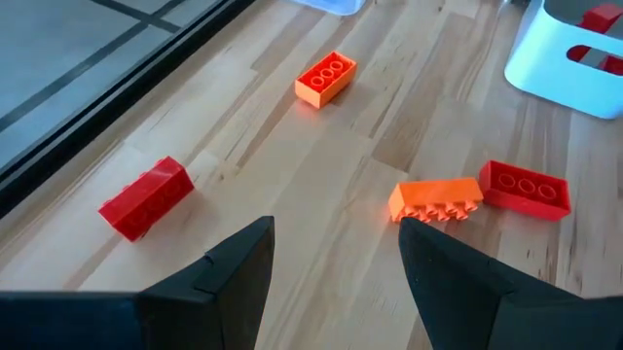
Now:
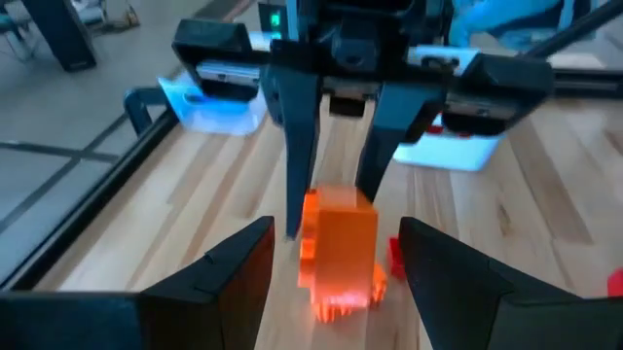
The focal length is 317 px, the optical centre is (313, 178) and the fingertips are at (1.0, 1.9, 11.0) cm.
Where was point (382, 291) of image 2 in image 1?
[472, 208]
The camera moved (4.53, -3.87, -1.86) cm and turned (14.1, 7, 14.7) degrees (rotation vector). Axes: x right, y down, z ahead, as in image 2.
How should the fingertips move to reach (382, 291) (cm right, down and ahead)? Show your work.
In image 1: (472, 208)
Lens distortion: small
Corrected for the turn = (472, 208) rotated by (-14.1, -7, -14.7) degrees = (443, 249)
Disparity in x = 443 - 382 = 61 px
Pixels from centre = 443 - 313 = 130 px
Depth = (focal length × move right - pixels from centre × move ahead) / disparity = (317 × 4.53 - 130 × (-1.86)) / 61 = (1436.01 - (-241.8)) / 61 = 1677.81 / 61 = 27.5 cm
Right of the camera = (x - centre x) × depth / focal length = (382 - 313) × 27.5 / 317 = 6.0 cm
Down from the camera = (y - centre y) × depth / focal length = (291 - 178) × 27.5 / 317 = 9.8 cm
From the fingertips = (right, down, depth) - fingertips = (6.0, 9.8, 27.5) - (1.0, 1.9, 11.0) = (5.0, 7.9, 16.5) cm
If I closed now, would that point be between the fingertips? no
